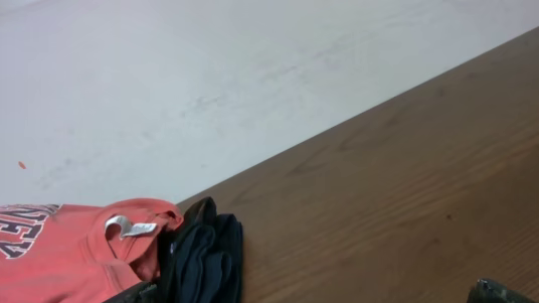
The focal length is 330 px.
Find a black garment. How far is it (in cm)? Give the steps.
Position in the image: (200, 283)
Opposite edges: (162, 278), (240, 284)
Span in pixels = sqrt((240 - 162)^2 + (284 - 278)^2) = 78 px
Actual span: about 7.8 cm
Depth = focal length * actual span / span in pixels = 330 * 7.8 / 78 = 33.0 cm
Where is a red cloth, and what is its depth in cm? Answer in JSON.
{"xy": [66, 263], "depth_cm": 26.7}
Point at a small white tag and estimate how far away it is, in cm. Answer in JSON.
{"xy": [136, 230], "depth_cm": 31.7}
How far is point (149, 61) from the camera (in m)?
0.52
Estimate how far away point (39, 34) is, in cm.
45.7
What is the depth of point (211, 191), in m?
0.61
